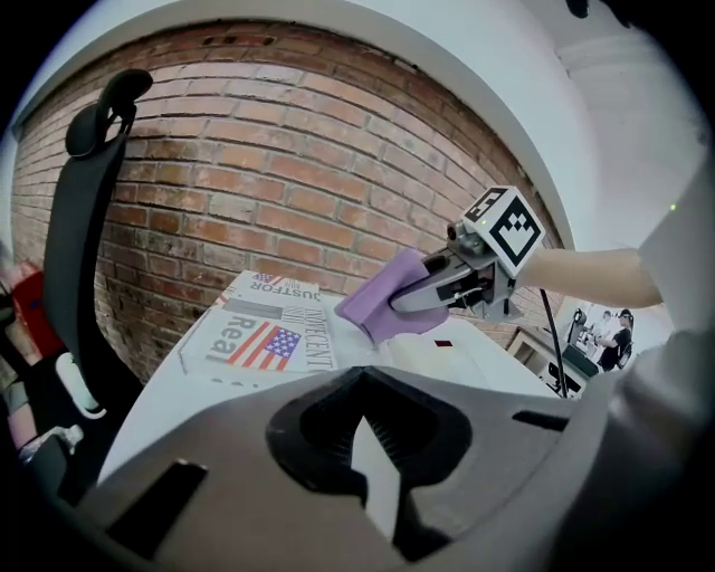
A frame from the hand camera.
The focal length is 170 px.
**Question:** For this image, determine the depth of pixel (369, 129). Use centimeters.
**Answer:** About 32.2 cm

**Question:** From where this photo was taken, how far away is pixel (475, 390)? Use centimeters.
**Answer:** About 6.0 cm

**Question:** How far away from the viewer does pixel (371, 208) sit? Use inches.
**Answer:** About 15.7 in

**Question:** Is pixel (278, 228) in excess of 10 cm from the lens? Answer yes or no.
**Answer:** Yes

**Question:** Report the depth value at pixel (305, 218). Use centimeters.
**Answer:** About 36.6 cm

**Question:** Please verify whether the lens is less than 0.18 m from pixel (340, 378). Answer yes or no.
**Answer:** Yes

